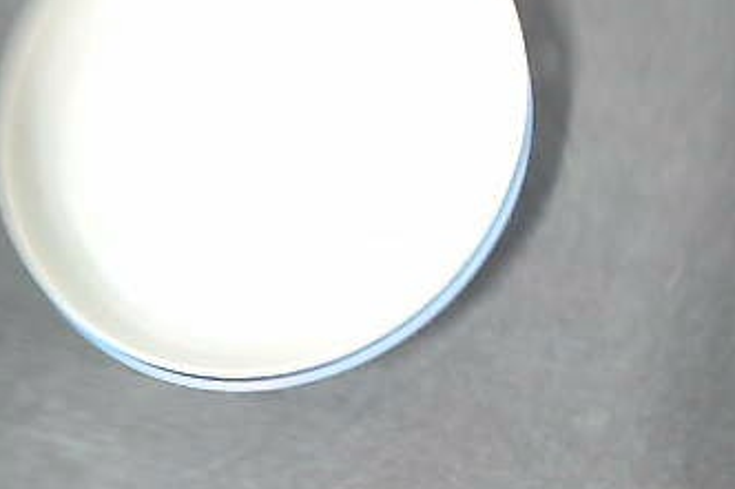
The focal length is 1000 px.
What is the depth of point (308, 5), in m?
0.400
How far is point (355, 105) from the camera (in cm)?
38.7
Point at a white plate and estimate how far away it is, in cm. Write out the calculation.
Position in the image: (266, 118)
Endpoints: (0, 207), (521, 33)
Size in the image = √((521 - 0)² + (207 - 33)²) = 549 px
True size ≈ 20.5 cm
Distance = focal length × true size / size in the image = 1000 × 20.5 / 549 = 37.3 cm
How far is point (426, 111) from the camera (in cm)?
37.7
